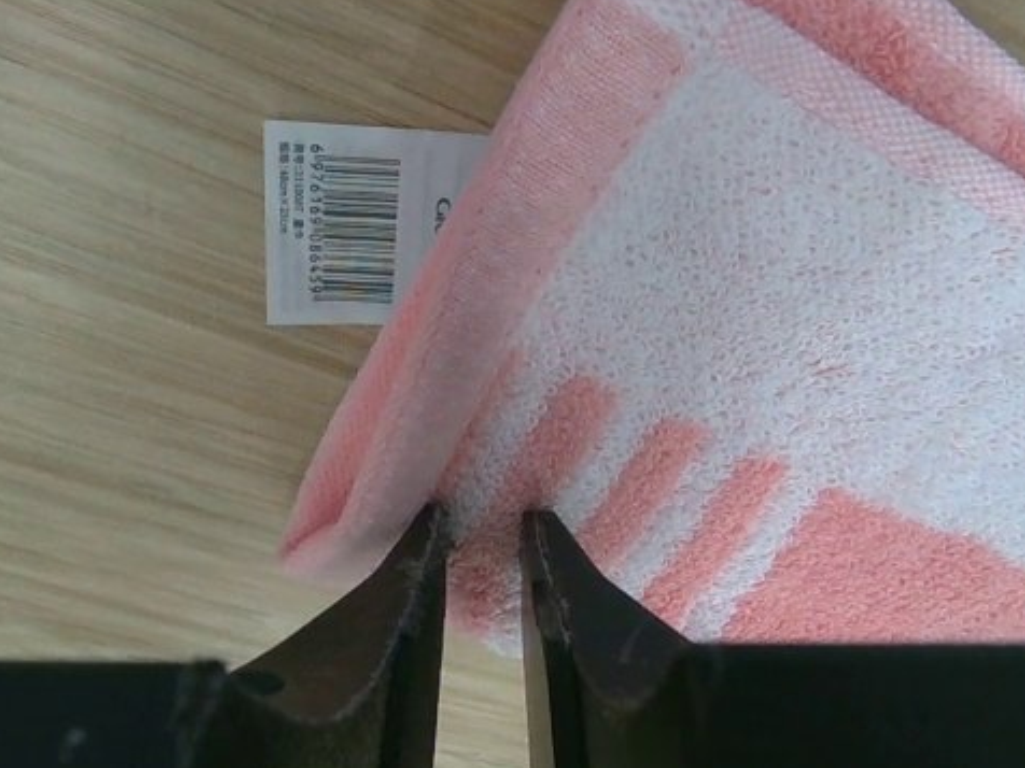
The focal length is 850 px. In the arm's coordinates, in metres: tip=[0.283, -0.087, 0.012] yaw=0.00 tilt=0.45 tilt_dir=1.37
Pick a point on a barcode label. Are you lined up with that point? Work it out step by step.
Barcode label: pixel (356, 192)
Where the gripper would land: (489, 527)
Offset right in the picture ≈ -0.020 m
Offset up in the picture ≈ 0.058 m
Picture right, in the arm's axes = (cos(yaw), sin(yaw)) = (cos(0.00), sin(0.00)) = (1.000, 0.000)
Picture up, in the arm's axes = (-sin(yaw), cos(yaw)) = (0.000, 1.000)
Move = offset right × picture right + offset up × picture up = -0.020 × (1.000, 0.000) + 0.058 × (0.000, 1.000) = (-0.020, 0.058) m
New position = tip + move = (0.283, -0.087) + (-0.020, 0.058) = (0.263, -0.029) m
Distance to move = √((-0.020)² + 0.058²) = 0.061 m
Lined up (within 0.02 m)? 0.061 ≥ 0.02, so no
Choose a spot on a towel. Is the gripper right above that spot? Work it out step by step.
Towel: pixel (795, 300)
Where the gripper would land: (489, 527)
Offset right in the picture ≈ 0.048 m
Offset up in the picture ≈ 0.041 m
Picture right, in the arm's axes = (cos(yaw), sin(yaw)) = (cos(0.00), sin(0.00)) = (1.000, 0.000)
Picture up, in the arm's axes = (-sin(yaw), cos(yaw)) = (0.000, 1.000)
Move = offset right × picture right + offset up × picture up = 0.048 × (1.000, 0.000) + 0.041 × (0.000, 1.000) = (0.048, 0.041) m
New position = tip + move = (0.283, -0.087) + (0.048, 0.041) = (0.331, -0.046) m
Distance to move = √(0.048² + 0.041²) = 0.063 m
Lined up (within 0.02 m)? 0.063 ≥ 0.02, so no
